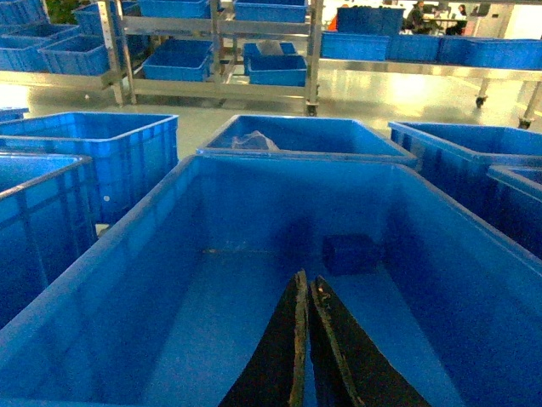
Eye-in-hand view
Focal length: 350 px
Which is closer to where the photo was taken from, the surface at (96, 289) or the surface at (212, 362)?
The surface at (96, 289) is nearer the lens.

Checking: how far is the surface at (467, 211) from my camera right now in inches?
Roughly 12.9 inches.

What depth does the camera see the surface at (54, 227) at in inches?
Depth: 16.1 inches.

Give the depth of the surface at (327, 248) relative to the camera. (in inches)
Roughly 20.2 inches.

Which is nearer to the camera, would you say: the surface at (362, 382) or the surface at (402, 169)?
That would be the surface at (362, 382).

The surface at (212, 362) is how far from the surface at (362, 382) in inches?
12.7 inches

